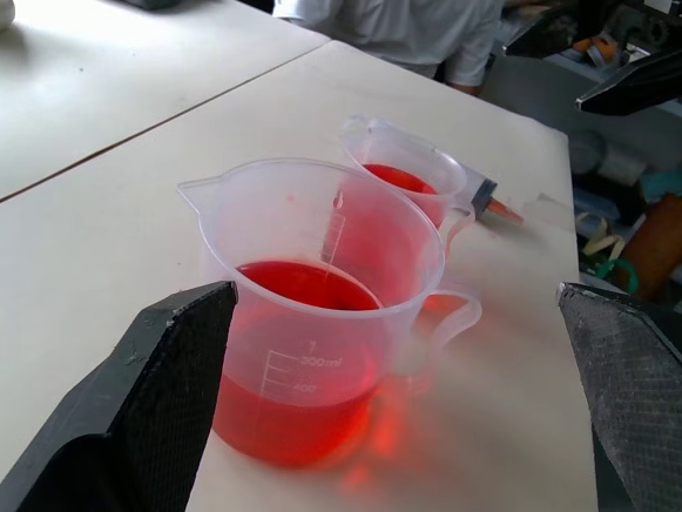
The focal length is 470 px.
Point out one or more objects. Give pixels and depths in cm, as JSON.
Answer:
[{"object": "syringe", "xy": [495, 203], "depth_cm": 41.3}]

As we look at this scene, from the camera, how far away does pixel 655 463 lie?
0.220 feet

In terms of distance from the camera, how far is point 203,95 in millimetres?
452

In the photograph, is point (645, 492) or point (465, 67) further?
point (465, 67)

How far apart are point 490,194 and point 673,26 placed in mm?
174

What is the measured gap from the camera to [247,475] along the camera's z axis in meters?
0.199

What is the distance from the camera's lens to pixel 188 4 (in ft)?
2.098

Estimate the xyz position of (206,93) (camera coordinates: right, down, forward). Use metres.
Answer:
(-0.131, -0.158, 0.455)

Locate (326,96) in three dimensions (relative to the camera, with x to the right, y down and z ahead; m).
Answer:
(-0.016, -0.182, 0.534)

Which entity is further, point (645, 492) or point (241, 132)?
point (241, 132)

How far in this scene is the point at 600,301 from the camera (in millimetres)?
85

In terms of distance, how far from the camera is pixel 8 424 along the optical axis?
0.190m

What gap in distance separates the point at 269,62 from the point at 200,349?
1.792ft

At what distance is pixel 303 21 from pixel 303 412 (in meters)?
0.877

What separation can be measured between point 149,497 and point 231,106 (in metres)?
0.434

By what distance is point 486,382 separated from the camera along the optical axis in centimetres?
27.2

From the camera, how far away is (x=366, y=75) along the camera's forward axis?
62.7 centimetres

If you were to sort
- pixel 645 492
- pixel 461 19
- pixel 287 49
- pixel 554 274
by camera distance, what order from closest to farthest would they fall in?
pixel 645 492, pixel 554 274, pixel 287 49, pixel 461 19
